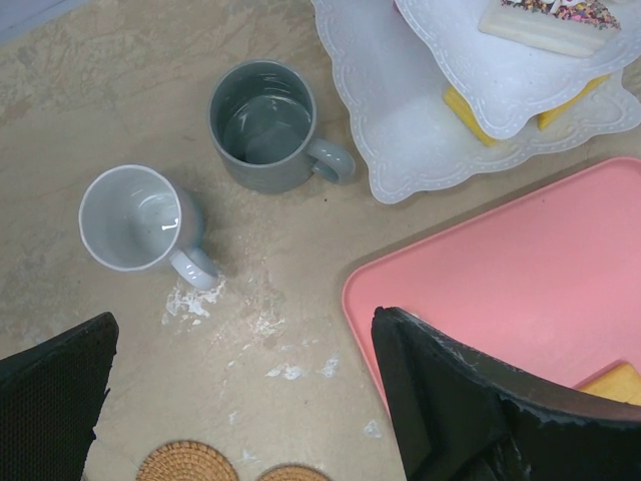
For the white mug at pixel <141, 227> to have a larger x coordinate than the grey mug at pixel <262, 110>, which way must the x-axis increase across the image: right or left? Left.
Is the white mug at pixel <141, 227> lost if only the right half of the frame is kept? Yes.
A hand reaching in from which edge of the photo is less likely to knock the pink rectangular tray at pixel <552, 283>, right or left? Left.
